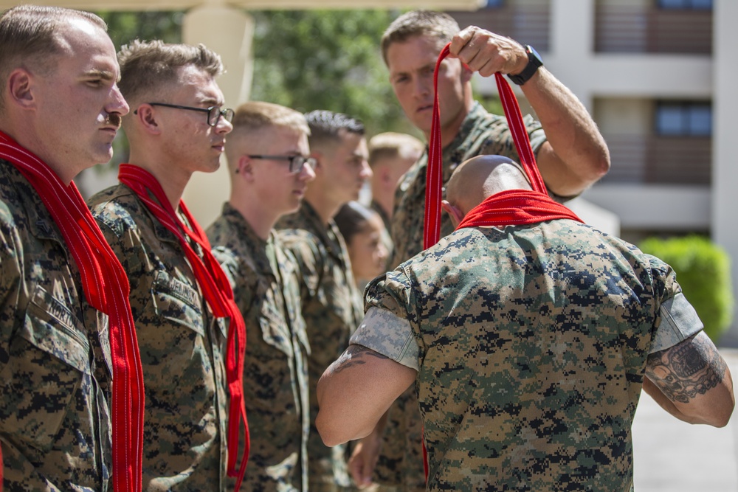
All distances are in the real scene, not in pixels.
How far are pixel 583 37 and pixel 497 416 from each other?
760 inches

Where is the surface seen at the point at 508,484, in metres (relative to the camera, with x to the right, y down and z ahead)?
(0.33, 0.56, 2.02)

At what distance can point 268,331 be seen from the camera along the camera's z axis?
10.9 feet

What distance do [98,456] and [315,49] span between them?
41.6ft

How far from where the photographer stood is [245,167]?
3643mm

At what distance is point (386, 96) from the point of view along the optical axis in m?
14.2

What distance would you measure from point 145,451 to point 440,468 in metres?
0.95

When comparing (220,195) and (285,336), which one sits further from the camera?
(220,195)

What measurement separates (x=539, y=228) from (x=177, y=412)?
121 cm

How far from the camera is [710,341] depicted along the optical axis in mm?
2168

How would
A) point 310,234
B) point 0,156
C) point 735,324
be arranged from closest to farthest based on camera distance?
point 0,156, point 310,234, point 735,324

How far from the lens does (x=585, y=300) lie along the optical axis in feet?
6.74

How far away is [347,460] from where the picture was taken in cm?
438

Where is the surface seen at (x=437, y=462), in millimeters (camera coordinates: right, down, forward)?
(169, 538, 2141)

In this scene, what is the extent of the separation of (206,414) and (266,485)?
2.11 ft

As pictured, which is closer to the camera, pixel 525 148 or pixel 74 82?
pixel 74 82

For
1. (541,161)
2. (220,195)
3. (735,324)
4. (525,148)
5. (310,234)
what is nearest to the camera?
(525,148)

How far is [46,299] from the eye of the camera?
73.7 inches

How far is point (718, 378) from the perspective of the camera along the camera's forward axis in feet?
6.95

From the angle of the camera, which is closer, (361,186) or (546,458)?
(546,458)

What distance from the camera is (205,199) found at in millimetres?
5988

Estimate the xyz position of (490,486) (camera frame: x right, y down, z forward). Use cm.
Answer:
(28, 56, 202)

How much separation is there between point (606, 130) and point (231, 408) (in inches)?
760
